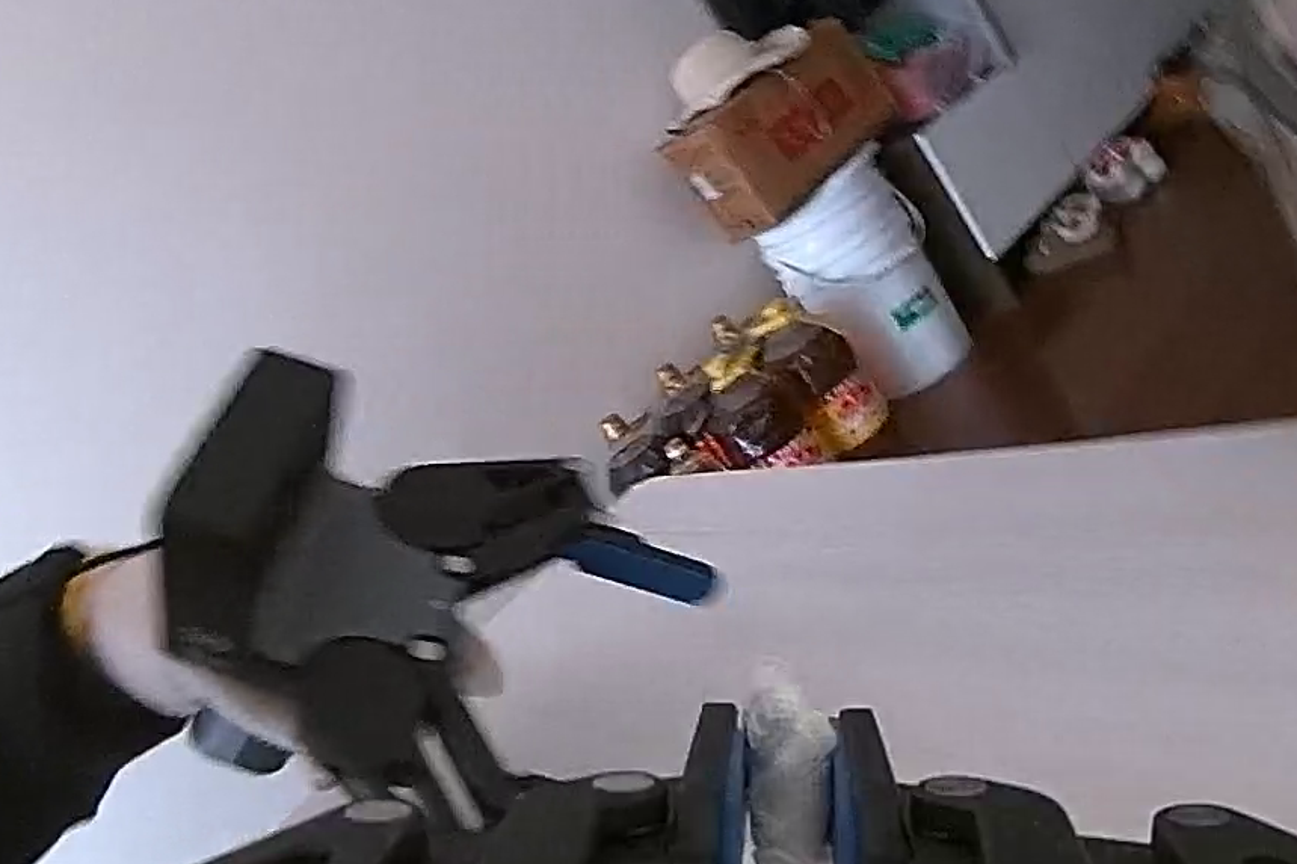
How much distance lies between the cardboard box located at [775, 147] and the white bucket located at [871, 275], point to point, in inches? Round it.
13 in

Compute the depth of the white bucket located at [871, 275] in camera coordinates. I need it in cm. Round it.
222 cm

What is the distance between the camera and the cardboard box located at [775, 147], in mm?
2085 mm

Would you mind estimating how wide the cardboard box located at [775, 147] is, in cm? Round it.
24 cm

